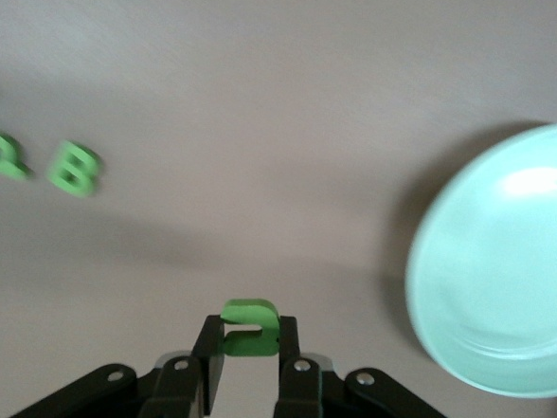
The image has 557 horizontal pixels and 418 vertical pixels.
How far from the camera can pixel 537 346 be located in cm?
28.2

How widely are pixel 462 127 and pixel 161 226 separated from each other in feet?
0.702

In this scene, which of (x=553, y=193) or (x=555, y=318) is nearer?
(x=553, y=193)

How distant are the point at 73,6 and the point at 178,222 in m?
0.146

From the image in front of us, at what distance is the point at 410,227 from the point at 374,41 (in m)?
0.126

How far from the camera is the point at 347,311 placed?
0.275 meters

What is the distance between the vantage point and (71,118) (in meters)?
0.233

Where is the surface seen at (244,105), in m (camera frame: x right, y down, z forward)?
(-0.022, -0.066, 0.235)

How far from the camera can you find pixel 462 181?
242 millimetres

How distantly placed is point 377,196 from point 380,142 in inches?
1.45

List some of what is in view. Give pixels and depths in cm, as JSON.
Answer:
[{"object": "green letter", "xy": [269, 326], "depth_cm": 14.8}, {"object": "green plate", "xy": [498, 262], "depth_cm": 26.3}]

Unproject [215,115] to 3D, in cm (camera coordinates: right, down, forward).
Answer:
(-4.1, -6.0, 23.6)

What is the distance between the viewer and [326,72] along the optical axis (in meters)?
0.232

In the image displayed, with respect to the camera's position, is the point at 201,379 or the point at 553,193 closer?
the point at 201,379

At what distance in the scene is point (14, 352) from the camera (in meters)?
0.274

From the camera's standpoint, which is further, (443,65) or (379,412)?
(443,65)

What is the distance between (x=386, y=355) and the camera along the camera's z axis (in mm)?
287

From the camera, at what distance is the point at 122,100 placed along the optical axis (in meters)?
0.232
